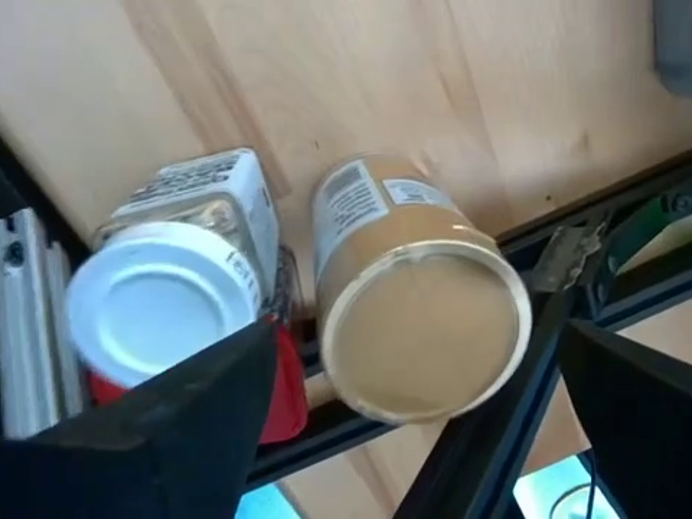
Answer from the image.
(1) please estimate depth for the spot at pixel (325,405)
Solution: 26.5 cm.
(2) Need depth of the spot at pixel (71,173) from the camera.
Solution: 20.9 cm.
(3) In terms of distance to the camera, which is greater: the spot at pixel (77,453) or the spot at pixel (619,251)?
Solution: The spot at pixel (619,251).
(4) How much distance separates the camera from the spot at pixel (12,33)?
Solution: 18.5 cm.
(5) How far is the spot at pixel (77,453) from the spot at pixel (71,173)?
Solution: 19.3 cm.
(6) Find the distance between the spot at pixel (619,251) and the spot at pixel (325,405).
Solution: 17.0 cm.
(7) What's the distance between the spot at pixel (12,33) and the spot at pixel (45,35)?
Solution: 1.1 cm.
